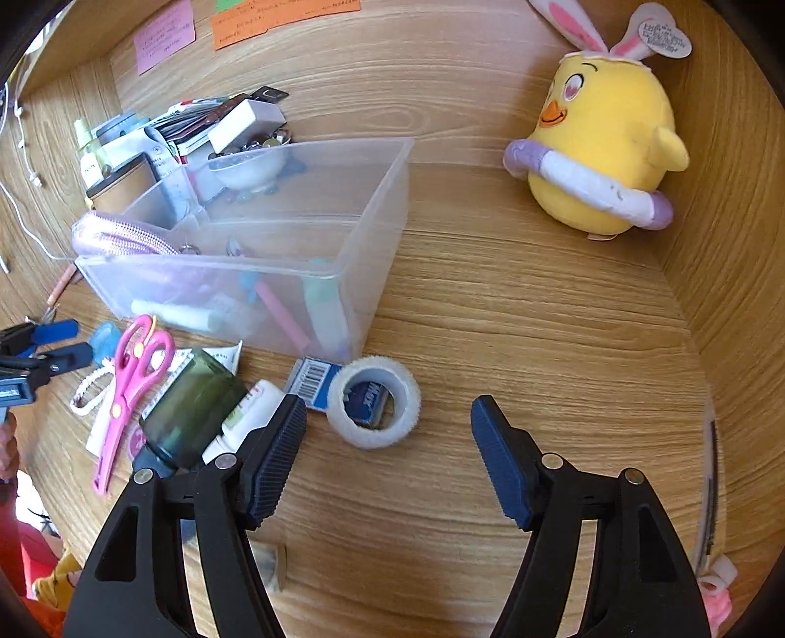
**Question:** How broad is the white tape roll at (382, 371) (mm)? No need to be exact.
**Answer:** 38 millimeters

**Question:** Calculate the distance from the white tape roll at (382, 371) to the yellow chick plush at (606, 116). In mm, please. No need to be exact.
**Answer:** 227 millimeters

**Question:** From the camera, how far is the white tape roll at (382, 371) (mm)? No need to be exact.
**Answer:** 127 millimeters

